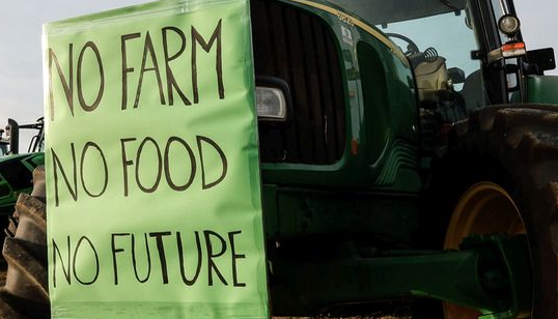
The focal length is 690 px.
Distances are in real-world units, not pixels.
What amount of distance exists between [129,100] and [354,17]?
104cm

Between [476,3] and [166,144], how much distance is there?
237 cm

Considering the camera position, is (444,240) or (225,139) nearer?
(225,139)

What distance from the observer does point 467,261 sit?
7.06 feet

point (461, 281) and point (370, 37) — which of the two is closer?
point (461, 281)

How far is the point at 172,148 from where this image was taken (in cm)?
211

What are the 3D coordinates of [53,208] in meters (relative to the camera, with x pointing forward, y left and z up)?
(2.29, 0.76, -0.17)

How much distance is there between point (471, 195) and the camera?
2554mm

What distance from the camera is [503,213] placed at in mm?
2632

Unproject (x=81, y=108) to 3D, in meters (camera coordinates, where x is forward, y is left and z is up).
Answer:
(2.25, 0.66, 0.17)

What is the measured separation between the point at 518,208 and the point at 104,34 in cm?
144

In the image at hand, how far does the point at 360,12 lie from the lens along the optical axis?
3991mm

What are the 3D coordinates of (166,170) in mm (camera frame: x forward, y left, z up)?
(2113, 350, -33)

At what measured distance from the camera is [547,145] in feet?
6.80

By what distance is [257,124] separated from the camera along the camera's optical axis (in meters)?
2.11

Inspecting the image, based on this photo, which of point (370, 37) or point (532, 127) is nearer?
point (532, 127)

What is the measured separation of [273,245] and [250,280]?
0.43 m

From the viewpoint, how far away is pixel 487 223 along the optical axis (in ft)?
8.67

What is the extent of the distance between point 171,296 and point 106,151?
0.52m

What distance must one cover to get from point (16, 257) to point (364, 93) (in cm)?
143

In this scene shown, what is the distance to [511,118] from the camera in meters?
2.31
